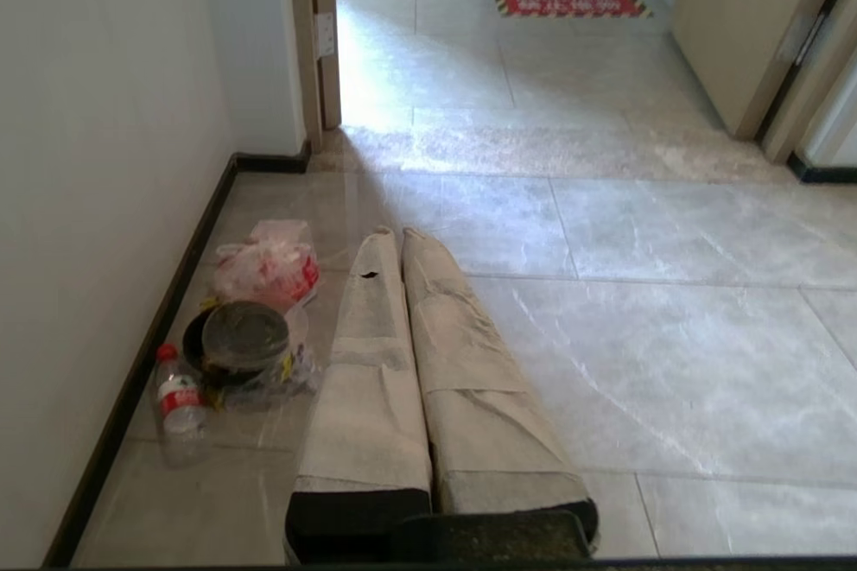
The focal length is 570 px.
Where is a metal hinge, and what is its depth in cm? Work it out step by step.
Location: (323, 20)
Edge pixels: (323, 13), (325, 55)
Apparent size = sqrt((325 - 323)^2 + (55 - 13)^2) = 42 px
True size ≈ 9.6 cm
Depth = focal length * true size / apparent size = 570 * 9.6 / 42 = 130.3 cm
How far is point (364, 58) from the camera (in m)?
1.957
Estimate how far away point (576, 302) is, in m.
1.045
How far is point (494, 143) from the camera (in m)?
1.485
